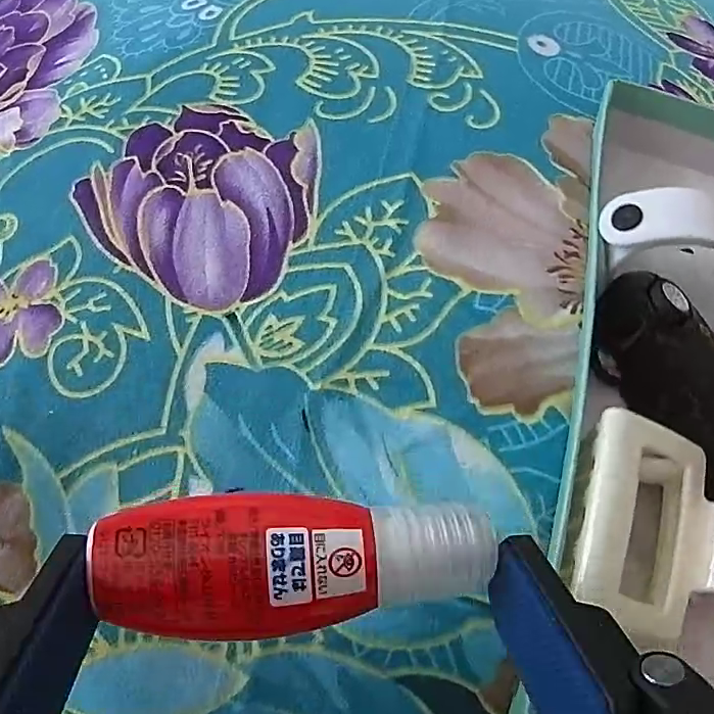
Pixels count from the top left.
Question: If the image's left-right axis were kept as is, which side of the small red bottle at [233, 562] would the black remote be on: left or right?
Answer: right

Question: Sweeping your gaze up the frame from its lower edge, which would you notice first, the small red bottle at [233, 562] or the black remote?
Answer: the small red bottle

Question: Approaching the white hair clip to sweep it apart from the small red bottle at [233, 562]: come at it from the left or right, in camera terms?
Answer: left

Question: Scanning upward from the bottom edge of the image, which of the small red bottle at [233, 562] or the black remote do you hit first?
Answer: the small red bottle

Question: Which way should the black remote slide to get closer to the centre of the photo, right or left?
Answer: left

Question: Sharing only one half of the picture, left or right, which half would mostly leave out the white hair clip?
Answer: left

